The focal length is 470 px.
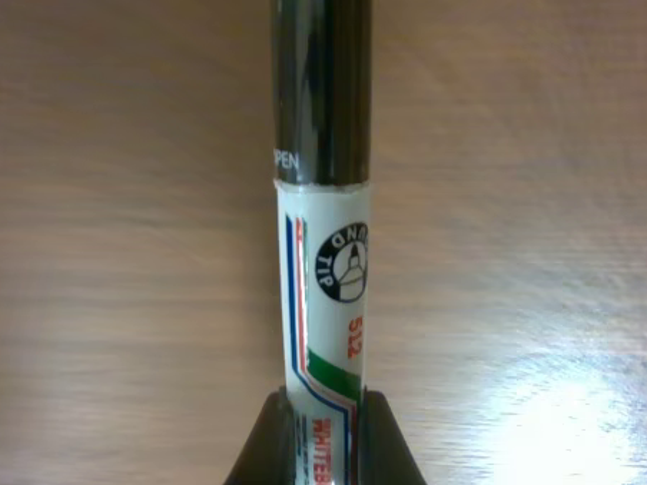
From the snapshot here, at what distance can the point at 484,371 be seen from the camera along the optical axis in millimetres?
133

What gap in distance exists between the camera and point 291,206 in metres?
0.072

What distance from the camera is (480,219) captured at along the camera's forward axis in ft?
0.397

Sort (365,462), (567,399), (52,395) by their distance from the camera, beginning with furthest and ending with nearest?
(52,395) > (567,399) > (365,462)

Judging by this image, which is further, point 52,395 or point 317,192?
point 52,395

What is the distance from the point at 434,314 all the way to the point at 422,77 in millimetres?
63

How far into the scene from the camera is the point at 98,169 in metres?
0.133

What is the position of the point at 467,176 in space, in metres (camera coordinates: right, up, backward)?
(0.037, 0.017, -0.118)

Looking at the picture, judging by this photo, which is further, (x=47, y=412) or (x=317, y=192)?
(x=47, y=412)

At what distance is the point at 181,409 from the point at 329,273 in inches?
4.19

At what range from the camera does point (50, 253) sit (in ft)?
0.471

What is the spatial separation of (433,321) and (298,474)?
0.063m

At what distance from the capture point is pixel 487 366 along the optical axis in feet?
0.435

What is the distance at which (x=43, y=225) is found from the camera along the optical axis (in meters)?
0.141

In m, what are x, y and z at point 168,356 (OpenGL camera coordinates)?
(-0.049, -0.037, -0.148)

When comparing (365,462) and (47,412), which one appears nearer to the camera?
(365,462)

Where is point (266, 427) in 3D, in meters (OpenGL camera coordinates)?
(-0.009, -0.030, -0.075)

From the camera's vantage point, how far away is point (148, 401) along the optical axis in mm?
155

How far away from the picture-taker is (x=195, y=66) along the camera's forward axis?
0.120 meters

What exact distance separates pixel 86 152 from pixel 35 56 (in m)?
0.028

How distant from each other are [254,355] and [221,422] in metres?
0.029

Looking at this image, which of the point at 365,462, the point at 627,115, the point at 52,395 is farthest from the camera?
the point at 52,395

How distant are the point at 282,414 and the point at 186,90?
0.284ft
